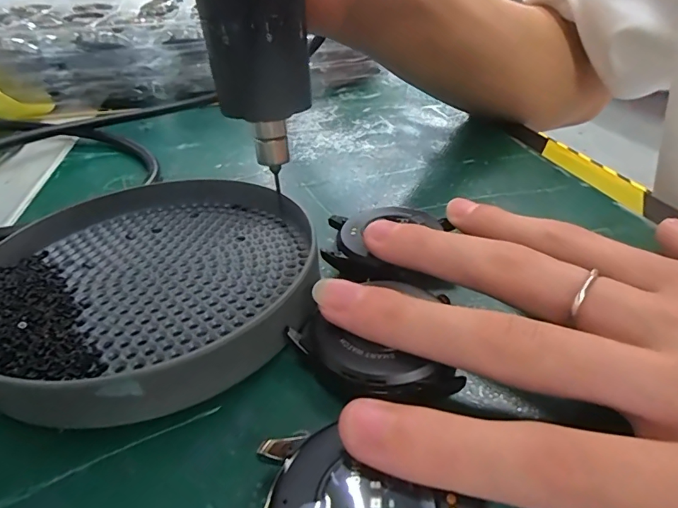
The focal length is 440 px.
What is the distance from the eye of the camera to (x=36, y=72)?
0.352 meters

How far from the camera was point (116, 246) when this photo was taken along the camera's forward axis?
0.591ft

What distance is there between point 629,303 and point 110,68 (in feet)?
1.299

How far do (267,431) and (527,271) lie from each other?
0.276 feet

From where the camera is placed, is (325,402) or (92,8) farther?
(92,8)

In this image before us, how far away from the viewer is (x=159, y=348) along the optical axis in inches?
5.16

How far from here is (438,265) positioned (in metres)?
0.142

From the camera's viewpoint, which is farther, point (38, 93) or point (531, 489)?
point (38, 93)

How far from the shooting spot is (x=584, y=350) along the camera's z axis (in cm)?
10.0

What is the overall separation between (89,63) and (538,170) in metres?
0.347

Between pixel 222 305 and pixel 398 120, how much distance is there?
218 millimetres

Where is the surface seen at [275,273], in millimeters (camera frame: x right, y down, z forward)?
(-23, 7, 158)

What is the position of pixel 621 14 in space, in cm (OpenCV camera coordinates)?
(16.2, -13.7, 24.5)

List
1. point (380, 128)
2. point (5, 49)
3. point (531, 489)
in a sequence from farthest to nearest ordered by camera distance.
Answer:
point (5, 49)
point (380, 128)
point (531, 489)

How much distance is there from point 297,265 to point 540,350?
8.8 cm

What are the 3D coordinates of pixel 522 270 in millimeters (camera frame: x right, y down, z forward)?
(53, 5, 125)

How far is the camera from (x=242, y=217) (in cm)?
19.4

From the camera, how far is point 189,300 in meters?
0.148

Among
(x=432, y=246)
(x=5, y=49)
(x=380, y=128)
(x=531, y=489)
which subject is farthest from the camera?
(x=5, y=49)

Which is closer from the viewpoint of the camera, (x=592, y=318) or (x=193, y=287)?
(x=592, y=318)

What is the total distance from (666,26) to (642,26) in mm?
13

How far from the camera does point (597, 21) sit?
0.259 meters

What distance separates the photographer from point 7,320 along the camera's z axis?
0.137 m
